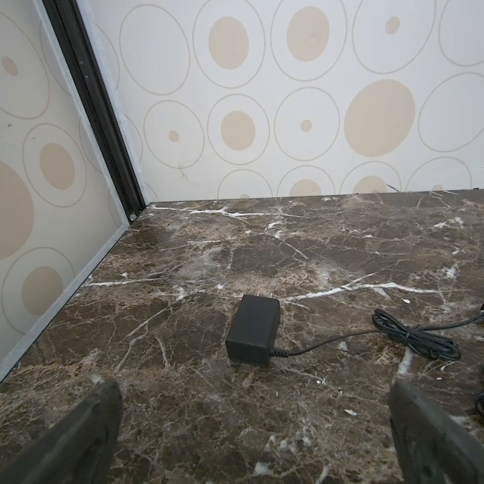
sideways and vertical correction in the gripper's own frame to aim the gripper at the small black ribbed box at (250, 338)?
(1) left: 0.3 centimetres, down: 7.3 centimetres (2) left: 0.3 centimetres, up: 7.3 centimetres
1
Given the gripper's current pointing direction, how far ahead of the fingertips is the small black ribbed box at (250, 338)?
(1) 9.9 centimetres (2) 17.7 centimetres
1
